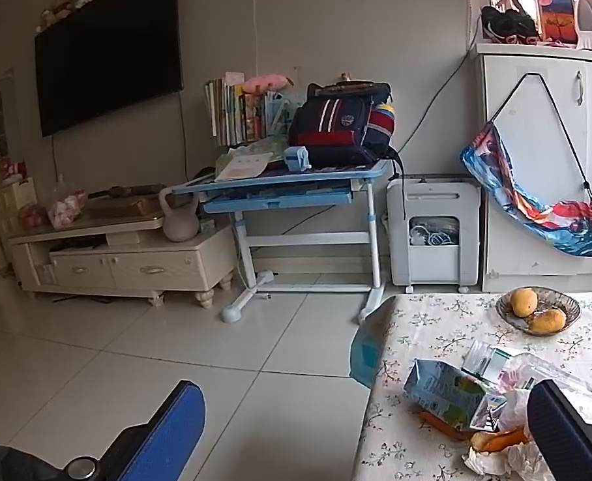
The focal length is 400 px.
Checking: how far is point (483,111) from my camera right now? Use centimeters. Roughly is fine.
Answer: 132cm.
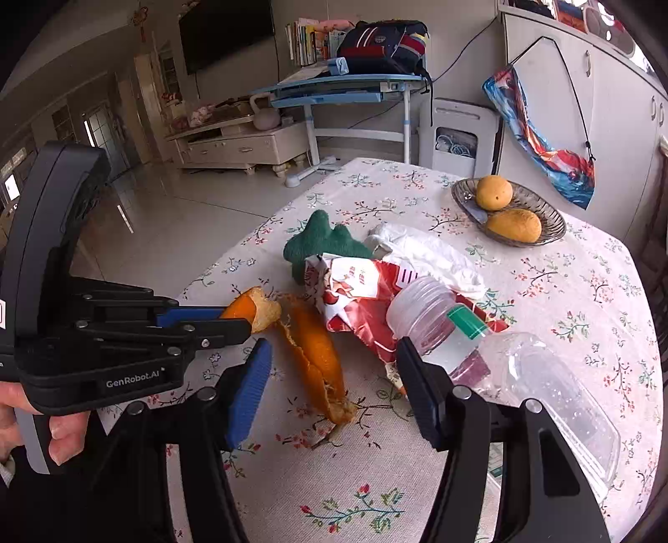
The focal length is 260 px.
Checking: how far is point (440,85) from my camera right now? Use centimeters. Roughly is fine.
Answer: 95cm.
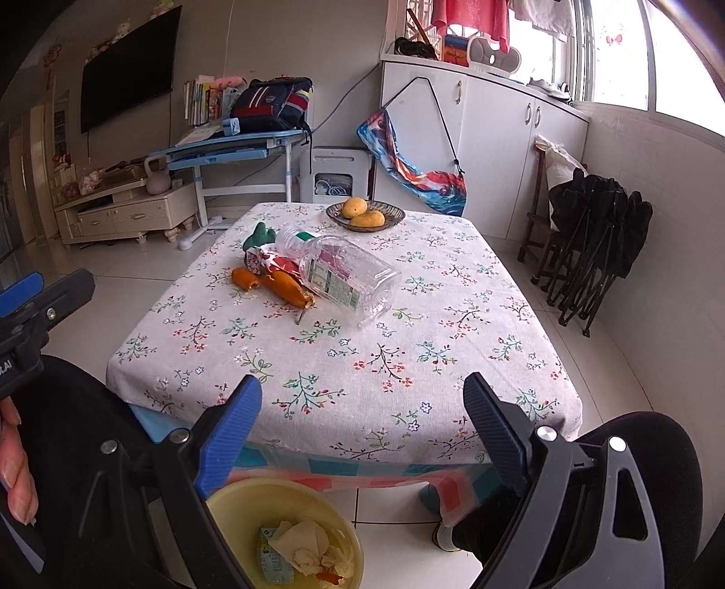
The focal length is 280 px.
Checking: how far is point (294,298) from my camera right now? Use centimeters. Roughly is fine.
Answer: 30cm.
